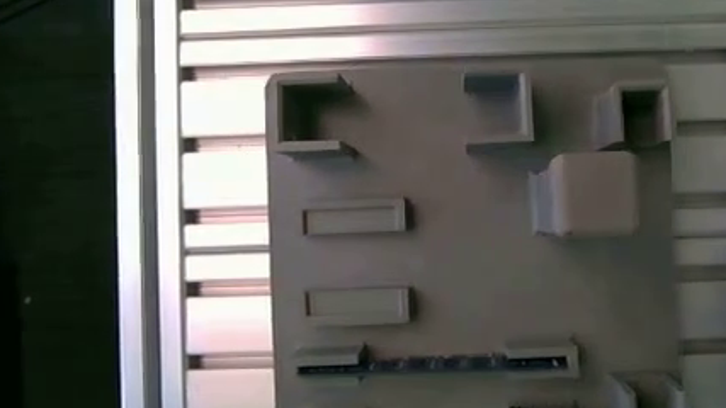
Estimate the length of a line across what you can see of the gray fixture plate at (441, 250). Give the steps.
Physical size: about 21.5 cm
Edges: (272, 262), (672, 248)
Size in pixels = sqrt((672 - 272)^2 + (262 - 248)^2) = 400 px
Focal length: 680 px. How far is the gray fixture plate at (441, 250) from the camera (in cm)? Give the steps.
Depth = focal length * physical size / size in pixels = 680 * 21.5 / 400 = 36.5 cm
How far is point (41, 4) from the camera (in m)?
1.194
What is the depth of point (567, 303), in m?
0.360
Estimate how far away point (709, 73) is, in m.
0.370
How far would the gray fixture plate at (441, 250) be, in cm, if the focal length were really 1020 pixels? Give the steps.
Depth = focal length * physical size / size in pixels = 1020 * 21.5 / 400 = 54.8 cm
